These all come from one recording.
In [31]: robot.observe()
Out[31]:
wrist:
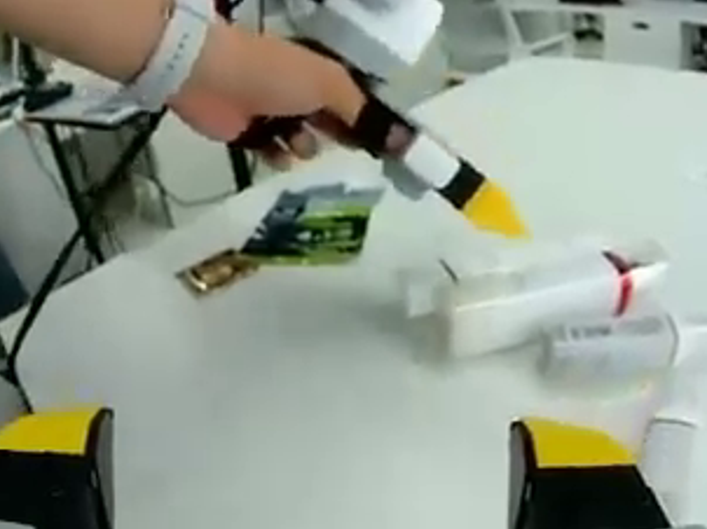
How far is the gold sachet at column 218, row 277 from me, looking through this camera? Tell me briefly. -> 414 millimetres, roughly.
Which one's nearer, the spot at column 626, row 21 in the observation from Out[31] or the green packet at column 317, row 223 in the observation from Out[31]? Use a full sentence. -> The green packet at column 317, row 223 in the observation from Out[31] sits closer.
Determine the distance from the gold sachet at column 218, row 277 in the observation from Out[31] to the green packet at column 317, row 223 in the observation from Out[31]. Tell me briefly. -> It comes to 111 millimetres.
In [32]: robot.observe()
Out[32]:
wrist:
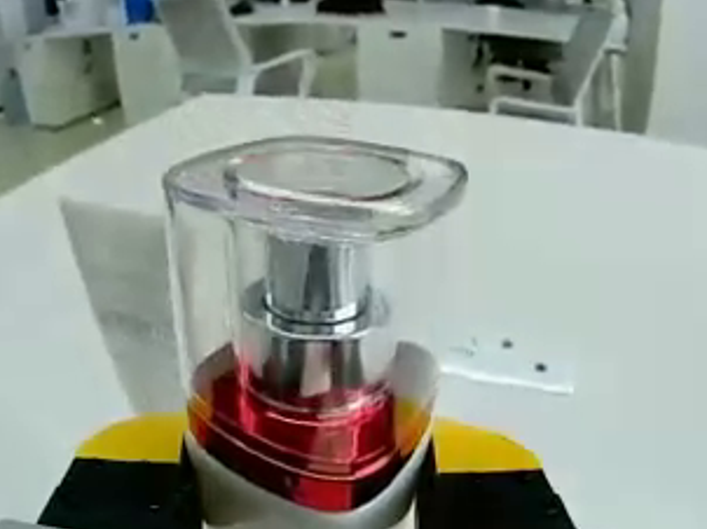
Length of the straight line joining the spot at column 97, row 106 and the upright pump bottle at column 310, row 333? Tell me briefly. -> approx 3985 millimetres
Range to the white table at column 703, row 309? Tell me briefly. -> Approximately 377 millimetres.
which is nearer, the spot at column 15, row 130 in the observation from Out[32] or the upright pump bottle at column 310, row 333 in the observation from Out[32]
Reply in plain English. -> The upright pump bottle at column 310, row 333 in the observation from Out[32], it seems.
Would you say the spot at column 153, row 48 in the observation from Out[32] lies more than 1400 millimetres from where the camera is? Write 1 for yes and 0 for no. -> 1
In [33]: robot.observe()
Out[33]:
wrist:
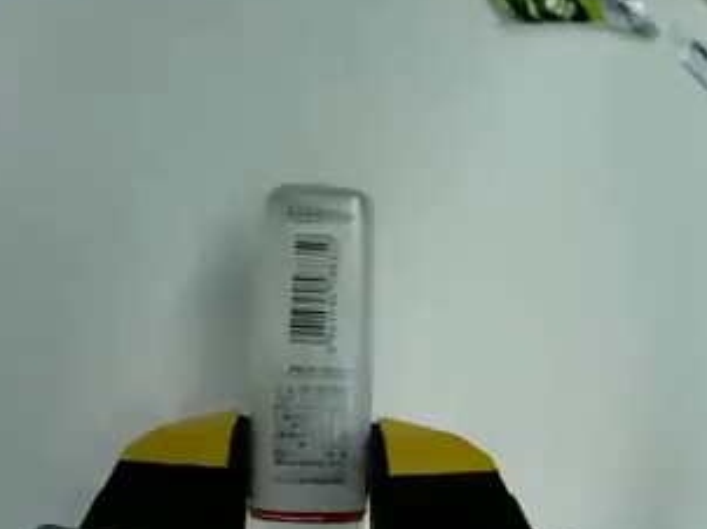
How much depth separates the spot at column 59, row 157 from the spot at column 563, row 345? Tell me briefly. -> by 32 millimetres
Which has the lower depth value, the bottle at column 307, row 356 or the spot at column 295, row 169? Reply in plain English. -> The bottle at column 307, row 356, by the look of it.
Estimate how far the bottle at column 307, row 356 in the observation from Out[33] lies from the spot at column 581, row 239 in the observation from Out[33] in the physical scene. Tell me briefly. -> Looks like 149 millimetres.
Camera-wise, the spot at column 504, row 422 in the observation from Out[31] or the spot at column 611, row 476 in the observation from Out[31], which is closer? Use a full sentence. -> The spot at column 611, row 476 in the observation from Out[31] is nearer.
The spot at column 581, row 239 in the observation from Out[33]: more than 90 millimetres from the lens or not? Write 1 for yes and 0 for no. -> 1
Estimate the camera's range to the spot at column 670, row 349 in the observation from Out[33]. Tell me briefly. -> I'd say 202 millimetres.
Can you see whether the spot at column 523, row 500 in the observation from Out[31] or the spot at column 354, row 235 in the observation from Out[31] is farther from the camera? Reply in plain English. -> Looks like the spot at column 354, row 235 in the observation from Out[31].
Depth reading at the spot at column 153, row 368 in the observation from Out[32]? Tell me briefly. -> About 179 millimetres.
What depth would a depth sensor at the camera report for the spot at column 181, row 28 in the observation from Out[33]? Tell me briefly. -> 185 millimetres.
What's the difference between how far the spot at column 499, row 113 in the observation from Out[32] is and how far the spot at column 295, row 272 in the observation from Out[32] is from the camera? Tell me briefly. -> About 1423 millimetres further away.
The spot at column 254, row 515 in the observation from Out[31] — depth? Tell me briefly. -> Close to 223 millimetres.
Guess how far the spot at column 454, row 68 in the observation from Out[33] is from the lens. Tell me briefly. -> I'd estimate 217 millimetres.
